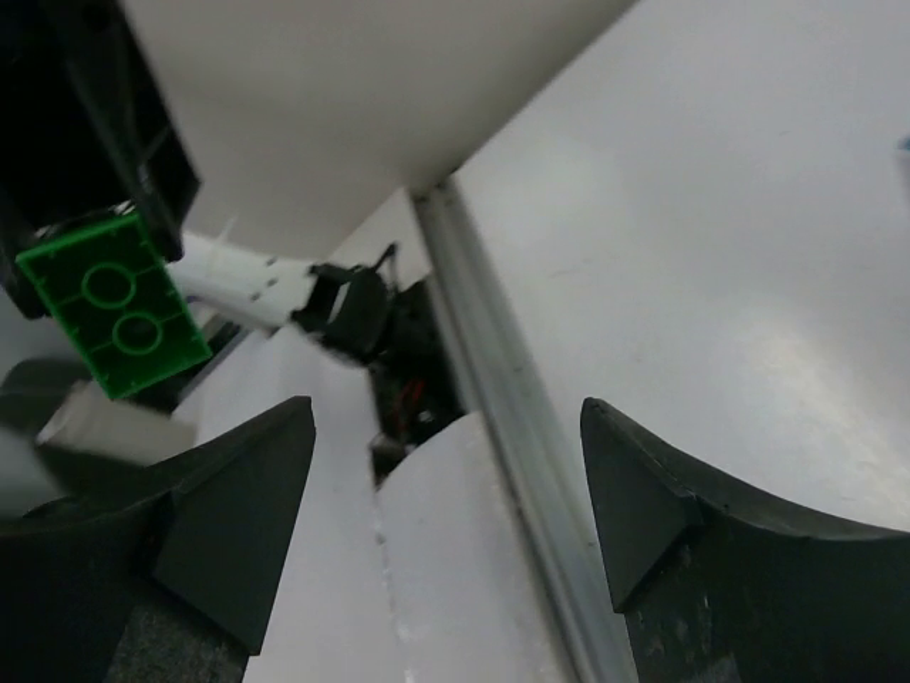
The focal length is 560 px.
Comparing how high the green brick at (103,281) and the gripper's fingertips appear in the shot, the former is higher.
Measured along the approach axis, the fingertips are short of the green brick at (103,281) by 3.3 centimetres.
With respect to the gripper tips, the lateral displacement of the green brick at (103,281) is 10.0 centimetres to the left.
